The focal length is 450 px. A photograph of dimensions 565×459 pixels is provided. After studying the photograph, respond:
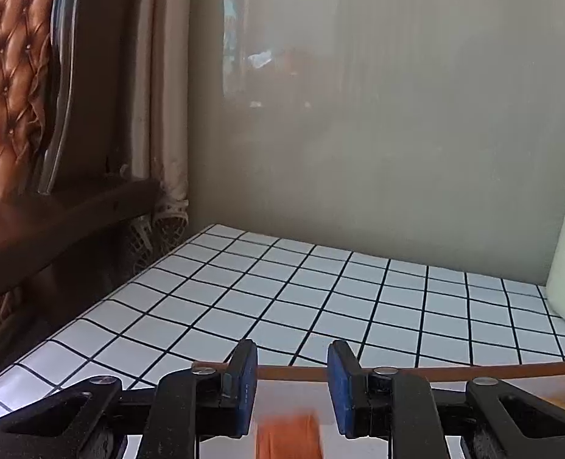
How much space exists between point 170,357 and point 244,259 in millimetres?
200

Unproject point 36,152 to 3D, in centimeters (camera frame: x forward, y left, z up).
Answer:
(47.4, 28.8, 9.1)

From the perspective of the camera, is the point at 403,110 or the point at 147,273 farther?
the point at 403,110

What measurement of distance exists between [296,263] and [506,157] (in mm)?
287

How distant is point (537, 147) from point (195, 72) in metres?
0.46

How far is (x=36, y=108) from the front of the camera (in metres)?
0.46

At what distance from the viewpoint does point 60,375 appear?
0.984 ft

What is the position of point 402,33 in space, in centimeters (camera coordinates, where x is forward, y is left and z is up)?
(50.3, -14.4, 23.8)

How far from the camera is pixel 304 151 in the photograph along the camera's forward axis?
23.20 inches

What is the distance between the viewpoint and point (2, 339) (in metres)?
0.44

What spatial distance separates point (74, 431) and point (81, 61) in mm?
506

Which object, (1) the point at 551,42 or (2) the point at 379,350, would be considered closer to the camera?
(2) the point at 379,350

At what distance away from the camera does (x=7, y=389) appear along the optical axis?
0.898 ft

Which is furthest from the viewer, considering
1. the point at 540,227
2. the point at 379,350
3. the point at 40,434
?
the point at 540,227

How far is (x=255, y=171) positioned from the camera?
62.0 centimetres

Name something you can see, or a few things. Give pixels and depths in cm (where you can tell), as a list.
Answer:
- grid-patterned tablecloth (294, 284): 47.2 cm
- blurred orange fruit (288, 442)

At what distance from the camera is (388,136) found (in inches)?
21.53

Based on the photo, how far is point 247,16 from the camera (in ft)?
1.83
